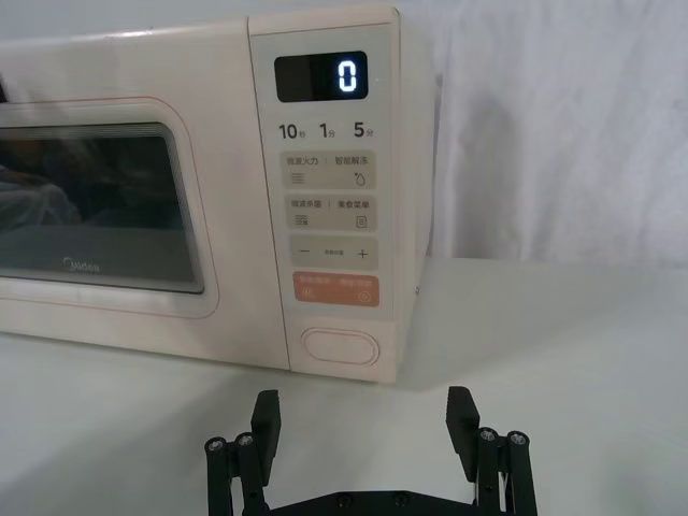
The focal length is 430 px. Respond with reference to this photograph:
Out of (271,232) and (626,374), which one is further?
(626,374)

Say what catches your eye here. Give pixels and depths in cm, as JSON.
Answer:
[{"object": "oval button", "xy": [341, 346], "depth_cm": 30.4}]

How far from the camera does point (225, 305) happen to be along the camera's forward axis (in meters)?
0.315

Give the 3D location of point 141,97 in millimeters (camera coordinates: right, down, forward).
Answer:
(-127, -102, 263)

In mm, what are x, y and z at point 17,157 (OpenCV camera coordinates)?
(-241, -76, 310)

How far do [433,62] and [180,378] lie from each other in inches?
18.13

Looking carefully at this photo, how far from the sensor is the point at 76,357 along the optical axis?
37.3 cm

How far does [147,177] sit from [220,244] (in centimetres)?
6.9

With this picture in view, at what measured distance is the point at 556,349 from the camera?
1.168 feet

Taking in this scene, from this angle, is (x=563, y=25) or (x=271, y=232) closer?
(x=271, y=232)

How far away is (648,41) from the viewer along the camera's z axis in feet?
1.533

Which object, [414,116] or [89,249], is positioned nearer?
[414,116]

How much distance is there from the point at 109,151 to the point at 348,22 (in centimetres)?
18.6

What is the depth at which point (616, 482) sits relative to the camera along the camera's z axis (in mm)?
243

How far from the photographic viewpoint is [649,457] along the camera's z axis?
257 millimetres

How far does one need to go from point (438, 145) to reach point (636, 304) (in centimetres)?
30.0

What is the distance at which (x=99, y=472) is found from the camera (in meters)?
0.263

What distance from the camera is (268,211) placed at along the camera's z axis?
10.77 inches
